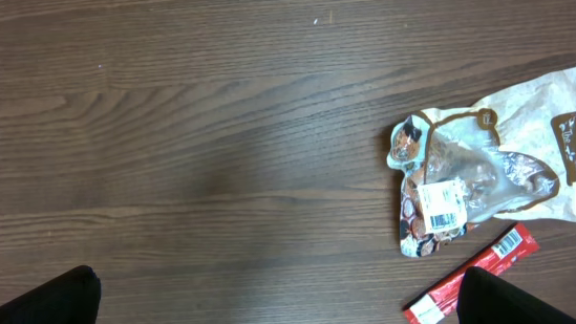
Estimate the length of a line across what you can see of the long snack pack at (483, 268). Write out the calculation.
True size ≈ 15.9 cm
Opposite edges: (409, 322), (530, 234)
Size in pixels = √((530 - 409)² + (322 - 234)²) = 150 px
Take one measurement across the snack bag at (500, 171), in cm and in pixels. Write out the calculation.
True size ≈ 13.2 cm
Opposite edges: (485, 97), (511, 218)
Size in pixels = √((511 - 485)² + (218 - 97)²) = 124 px
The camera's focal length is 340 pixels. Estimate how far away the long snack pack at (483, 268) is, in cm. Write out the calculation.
Distance from the camera = focal length × true size / size in pixels = 340 × 15.9 / 150 = 36.0 cm
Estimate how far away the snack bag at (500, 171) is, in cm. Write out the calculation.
Distance from the camera = focal length × true size / size in pixels = 340 × 13.2 / 124 = 36.2 cm
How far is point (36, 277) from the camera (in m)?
0.368
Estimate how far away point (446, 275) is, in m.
0.369
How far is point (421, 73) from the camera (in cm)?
36.2
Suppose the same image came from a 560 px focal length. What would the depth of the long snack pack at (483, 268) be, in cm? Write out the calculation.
Distance from the camera = focal length × true size / size in pixels = 560 × 15.9 / 150 = 59.4 cm
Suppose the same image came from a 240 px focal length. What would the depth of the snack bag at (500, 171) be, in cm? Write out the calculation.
Distance from the camera = focal length × true size / size in pixels = 240 × 13.2 / 124 = 25.5 cm
